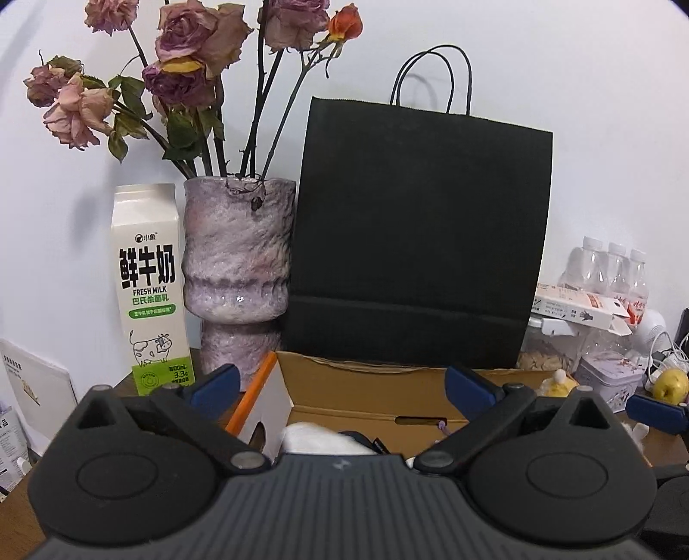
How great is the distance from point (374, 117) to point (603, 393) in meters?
0.434

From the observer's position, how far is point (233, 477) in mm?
52

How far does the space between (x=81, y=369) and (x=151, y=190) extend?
0.514 meters

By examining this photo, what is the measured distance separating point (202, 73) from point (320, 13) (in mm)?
104

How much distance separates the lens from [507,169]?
26.6 centimetres

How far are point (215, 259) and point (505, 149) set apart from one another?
30.1 centimetres

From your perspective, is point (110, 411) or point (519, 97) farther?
point (519, 97)

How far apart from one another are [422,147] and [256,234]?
0.179m

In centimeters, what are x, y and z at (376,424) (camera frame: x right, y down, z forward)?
(3.5, 14.4, 31.6)

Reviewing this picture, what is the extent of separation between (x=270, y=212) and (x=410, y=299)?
0.162 metres

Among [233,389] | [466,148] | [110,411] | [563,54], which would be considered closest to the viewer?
[110,411]

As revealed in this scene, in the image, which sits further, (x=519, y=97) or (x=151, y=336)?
(x=519, y=97)

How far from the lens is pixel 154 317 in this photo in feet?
0.944

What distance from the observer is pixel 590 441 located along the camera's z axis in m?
0.052

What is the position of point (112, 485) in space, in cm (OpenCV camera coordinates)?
(-4.4, 3.8, 4.0)

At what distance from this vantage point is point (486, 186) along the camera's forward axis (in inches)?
10.79

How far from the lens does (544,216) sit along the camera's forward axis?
268mm

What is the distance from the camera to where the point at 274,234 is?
0.313 metres

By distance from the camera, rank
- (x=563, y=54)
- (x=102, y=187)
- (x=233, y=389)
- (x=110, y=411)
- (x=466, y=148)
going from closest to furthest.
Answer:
1. (x=110, y=411)
2. (x=233, y=389)
3. (x=466, y=148)
4. (x=563, y=54)
5. (x=102, y=187)

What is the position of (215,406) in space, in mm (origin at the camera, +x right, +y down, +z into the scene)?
(-49, 46, 110)

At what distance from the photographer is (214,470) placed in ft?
0.175

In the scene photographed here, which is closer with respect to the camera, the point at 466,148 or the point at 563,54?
the point at 466,148

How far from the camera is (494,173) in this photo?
27.0cm
